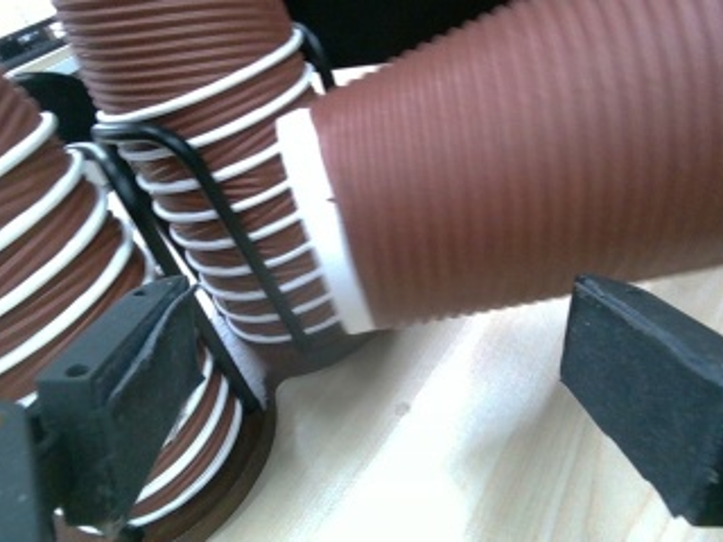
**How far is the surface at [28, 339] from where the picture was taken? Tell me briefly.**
Somewhere near 130 millimetres.

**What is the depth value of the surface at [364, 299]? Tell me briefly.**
Roughly 119 millimetres from the viewpoint.

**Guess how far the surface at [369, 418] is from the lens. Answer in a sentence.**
The depth is 206 millimetres.

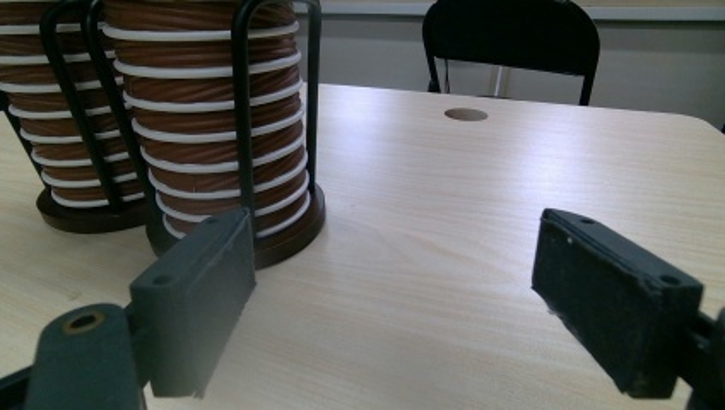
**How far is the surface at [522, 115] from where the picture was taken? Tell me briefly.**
Somewhere near 428 millimetres.

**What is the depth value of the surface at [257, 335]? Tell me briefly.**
Roughly 165 millimetres from the viewpoint.

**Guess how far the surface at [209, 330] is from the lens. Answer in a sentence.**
The depth is 76 millimetres.

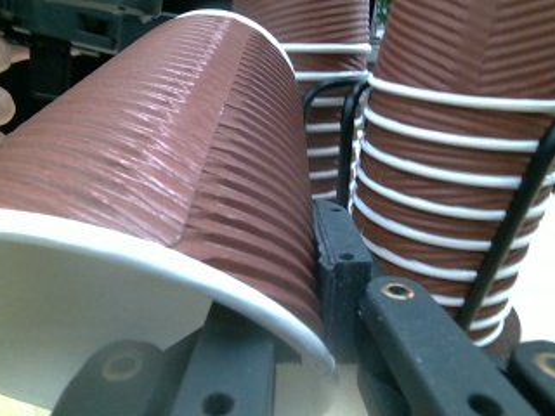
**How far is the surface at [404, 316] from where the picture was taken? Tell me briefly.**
Somewhere near 65 millimetres.

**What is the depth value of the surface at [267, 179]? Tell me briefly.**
Roughly 81 millimetres from the viewpoint.

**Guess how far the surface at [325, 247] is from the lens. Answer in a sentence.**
The depth is 84 millimetres.

